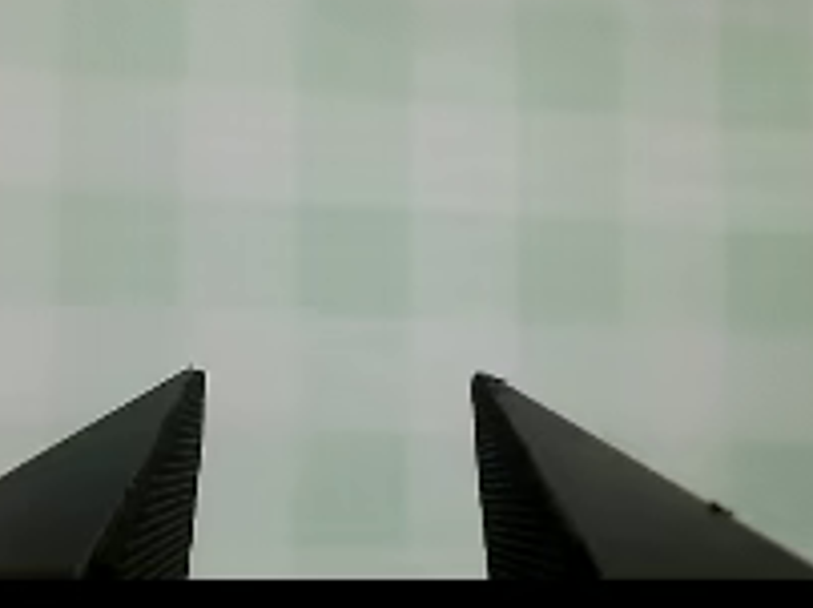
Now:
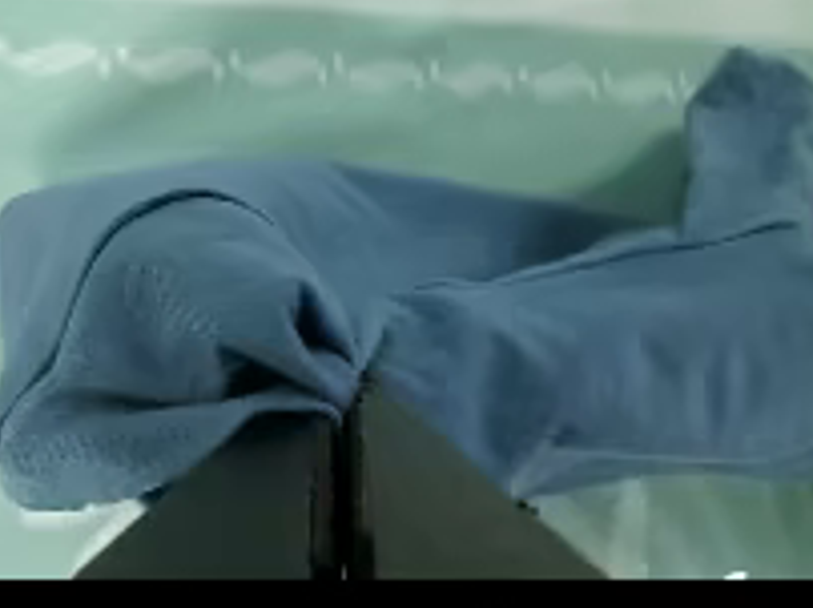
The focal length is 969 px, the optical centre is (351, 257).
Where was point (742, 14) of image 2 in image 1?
out of view
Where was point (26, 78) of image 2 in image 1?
out of view
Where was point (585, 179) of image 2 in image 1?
out of view
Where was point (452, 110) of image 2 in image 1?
out of view
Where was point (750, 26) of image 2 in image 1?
out of view
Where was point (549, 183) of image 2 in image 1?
out of view
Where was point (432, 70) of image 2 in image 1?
out of view
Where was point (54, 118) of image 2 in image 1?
out of view
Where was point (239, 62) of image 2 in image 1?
out of view
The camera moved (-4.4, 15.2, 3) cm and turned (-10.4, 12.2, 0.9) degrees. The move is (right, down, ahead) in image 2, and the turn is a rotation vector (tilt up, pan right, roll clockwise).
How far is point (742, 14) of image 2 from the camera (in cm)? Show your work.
Match in image 1: out of view, so can't triangulate
Depth: about 37.4 cm
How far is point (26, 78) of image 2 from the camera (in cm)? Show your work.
Match in image 1: out of view, so can't triangulate
Depth: about 28.1 cm
